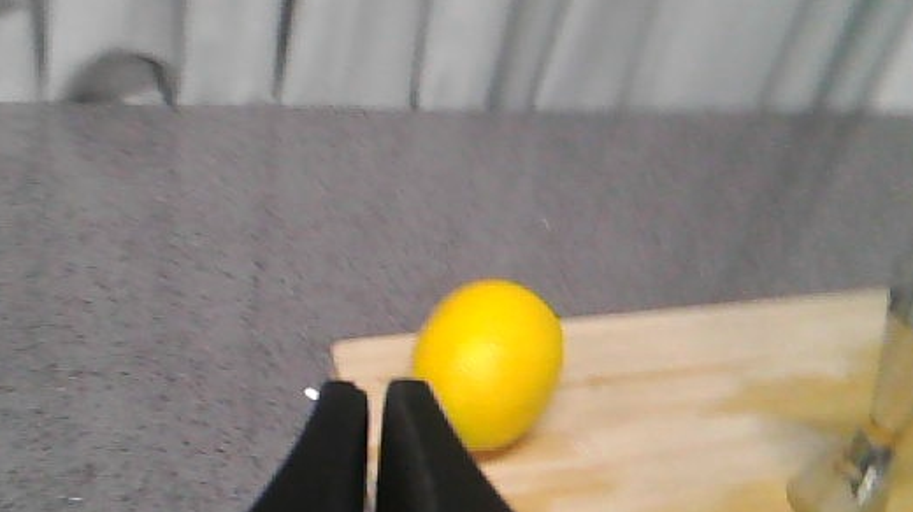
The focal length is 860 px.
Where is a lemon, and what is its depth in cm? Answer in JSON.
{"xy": [488, 353], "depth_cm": 37.3}
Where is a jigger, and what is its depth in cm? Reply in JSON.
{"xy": [840, 493], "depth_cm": 38.4}
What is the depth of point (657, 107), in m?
0.847
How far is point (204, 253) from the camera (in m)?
0.538
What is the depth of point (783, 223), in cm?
68.0
